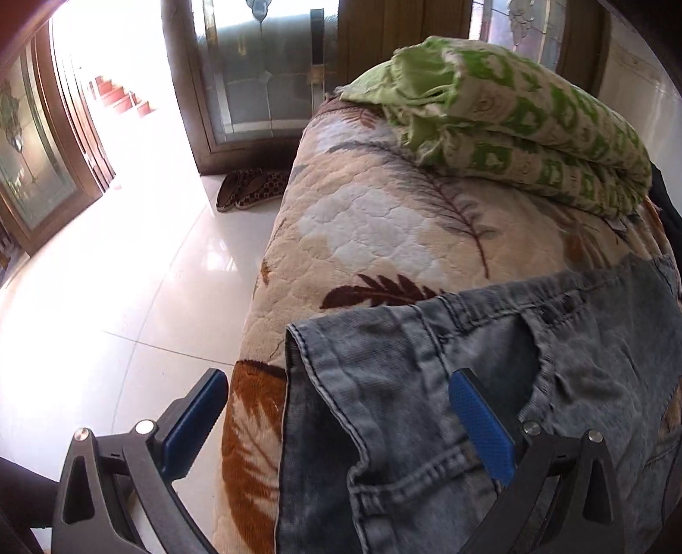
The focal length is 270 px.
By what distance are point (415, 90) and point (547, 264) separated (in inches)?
6.98

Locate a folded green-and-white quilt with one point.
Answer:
(514, 122)

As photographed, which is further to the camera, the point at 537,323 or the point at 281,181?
the point at 281,181

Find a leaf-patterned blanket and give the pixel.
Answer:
[364,221]

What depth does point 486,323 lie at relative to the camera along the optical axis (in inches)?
5.39

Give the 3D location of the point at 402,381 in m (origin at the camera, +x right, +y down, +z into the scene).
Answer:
(0.031, 0.051, 0.120)

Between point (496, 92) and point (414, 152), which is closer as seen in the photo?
point (496, 92)

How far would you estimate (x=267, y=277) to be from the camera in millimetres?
199

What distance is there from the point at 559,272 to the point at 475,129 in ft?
0.445

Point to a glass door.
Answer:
(264,75)

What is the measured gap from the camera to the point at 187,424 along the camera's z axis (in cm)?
6.7

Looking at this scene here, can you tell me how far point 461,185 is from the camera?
8.29 inches

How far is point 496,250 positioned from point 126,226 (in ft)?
4.235

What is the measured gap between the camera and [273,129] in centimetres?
93.2

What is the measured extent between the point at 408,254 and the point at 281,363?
0.362 ft

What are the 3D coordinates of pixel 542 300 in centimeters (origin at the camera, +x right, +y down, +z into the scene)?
(13.9, 1.4, 14.4)

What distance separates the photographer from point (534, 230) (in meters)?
0.181

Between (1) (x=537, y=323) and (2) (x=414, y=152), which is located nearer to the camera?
(1) (x=537, y=323)

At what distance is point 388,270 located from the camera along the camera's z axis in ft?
0.565

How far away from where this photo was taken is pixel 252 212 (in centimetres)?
83.1
